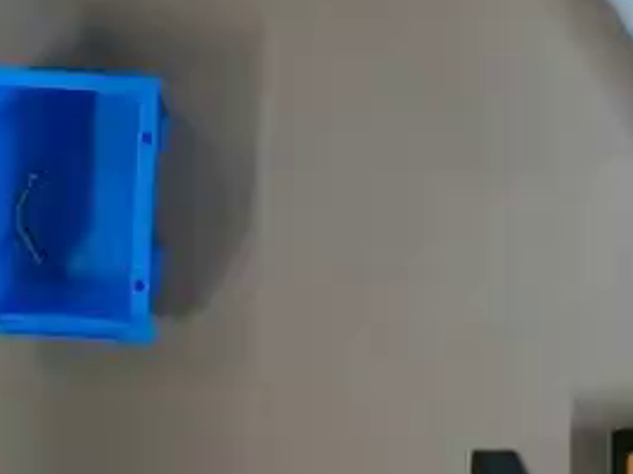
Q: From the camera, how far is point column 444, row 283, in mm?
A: Looks like 632mm.
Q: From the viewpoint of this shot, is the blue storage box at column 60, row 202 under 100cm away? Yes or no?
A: yes
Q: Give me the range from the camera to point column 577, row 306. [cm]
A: Estimated at 64.0cm.
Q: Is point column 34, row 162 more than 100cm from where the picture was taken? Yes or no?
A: no
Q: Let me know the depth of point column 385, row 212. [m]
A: About 0.617m from the camera.
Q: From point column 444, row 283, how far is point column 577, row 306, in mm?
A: Around 92mm, point to point.
